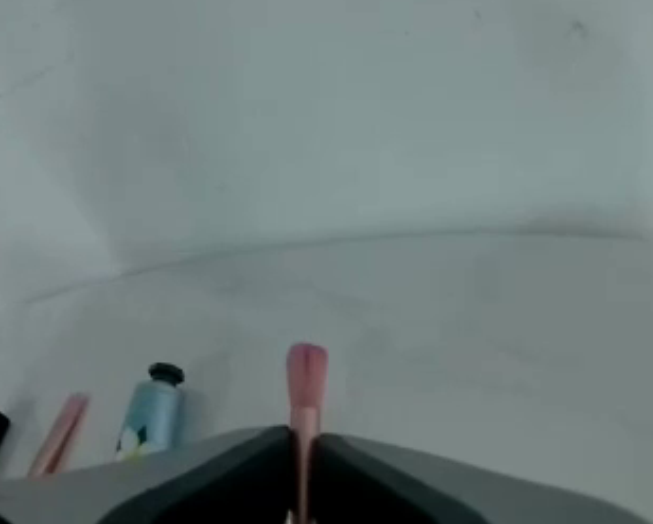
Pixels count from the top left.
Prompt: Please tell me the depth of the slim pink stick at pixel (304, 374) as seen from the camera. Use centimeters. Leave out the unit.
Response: 11.6

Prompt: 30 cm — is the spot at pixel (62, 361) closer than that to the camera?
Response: Yes

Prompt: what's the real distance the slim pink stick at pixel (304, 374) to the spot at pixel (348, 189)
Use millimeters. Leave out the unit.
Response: 125

